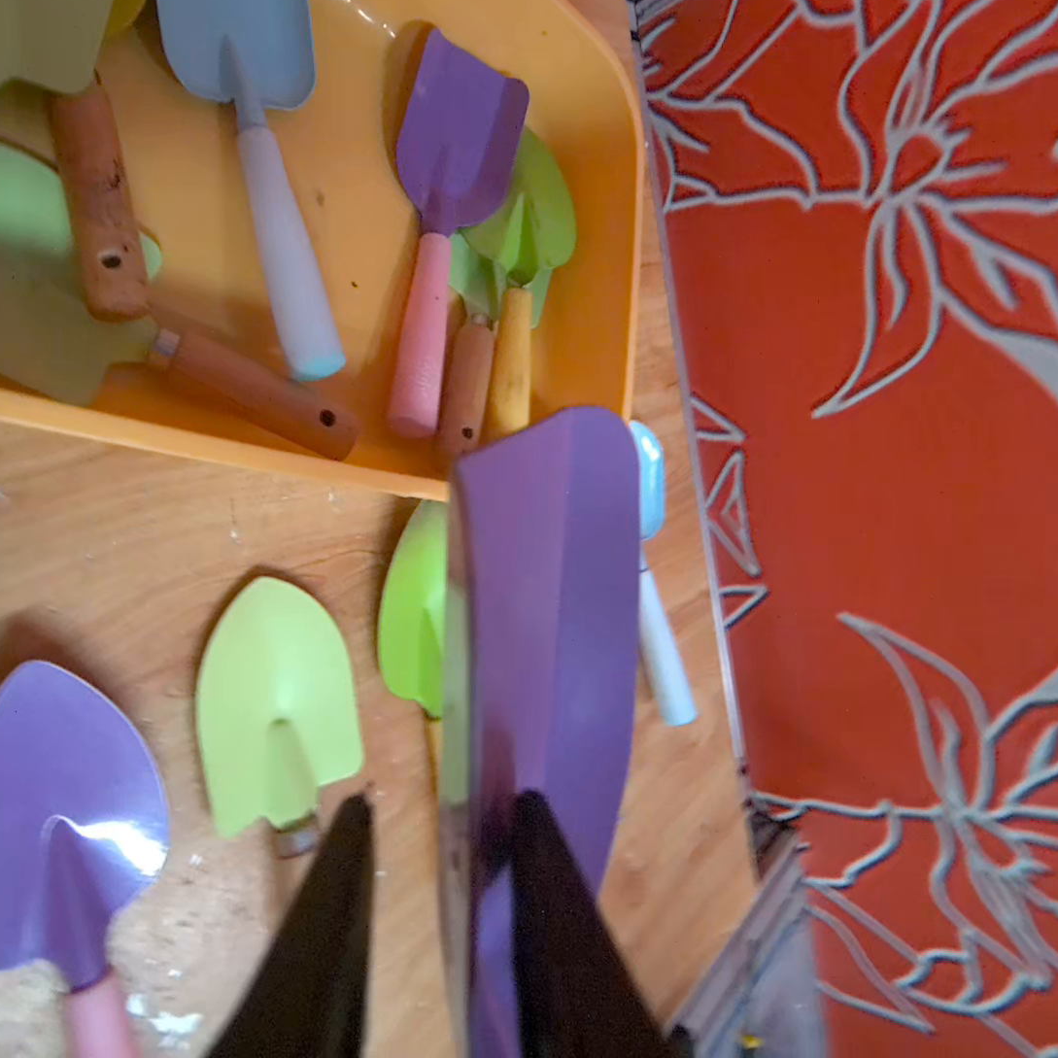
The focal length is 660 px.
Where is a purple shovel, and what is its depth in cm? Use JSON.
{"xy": [465, 113], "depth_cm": 35.3}
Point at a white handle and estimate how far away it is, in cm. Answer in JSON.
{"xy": [297, 290], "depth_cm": 27.3}
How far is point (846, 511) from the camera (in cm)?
53.8
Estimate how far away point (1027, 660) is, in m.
0.467
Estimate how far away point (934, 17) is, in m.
0.437
